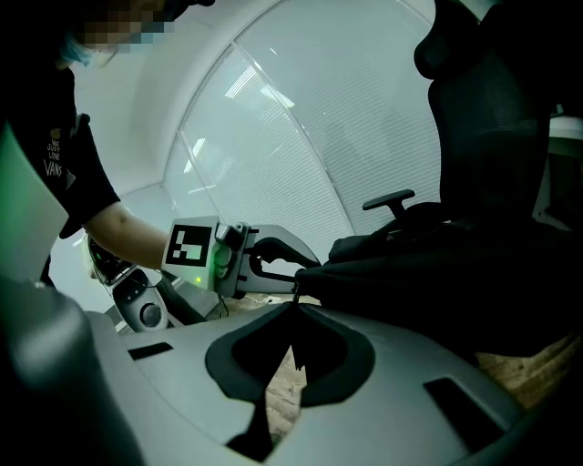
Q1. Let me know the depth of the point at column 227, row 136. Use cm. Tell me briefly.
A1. Approximately 101.8 centimeters.

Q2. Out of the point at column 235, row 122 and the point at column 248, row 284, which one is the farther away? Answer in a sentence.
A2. That would be the point at column 235, row 122.

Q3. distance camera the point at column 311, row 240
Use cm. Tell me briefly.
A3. Maybe 111.5 centimeters.

